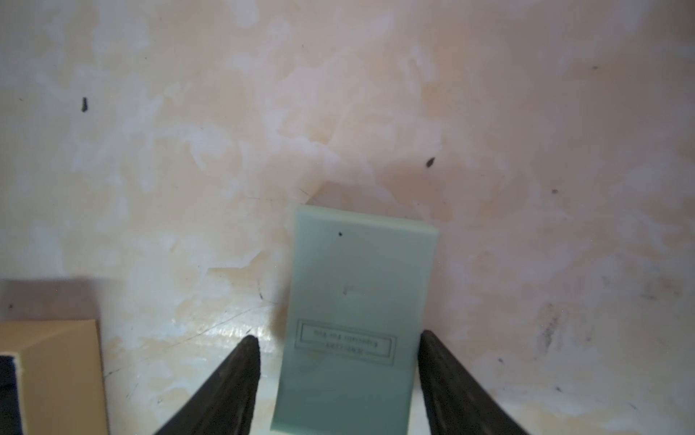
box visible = 1
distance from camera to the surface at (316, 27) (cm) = 10
